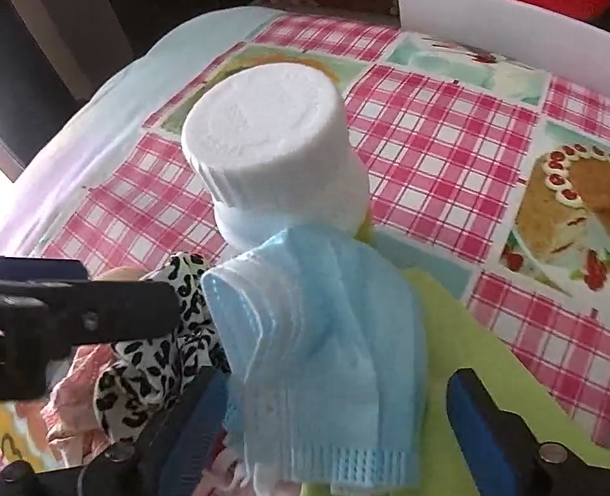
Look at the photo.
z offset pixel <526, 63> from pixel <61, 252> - 5 cm
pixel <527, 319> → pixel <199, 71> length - 31 cm
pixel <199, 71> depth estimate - 31 cm
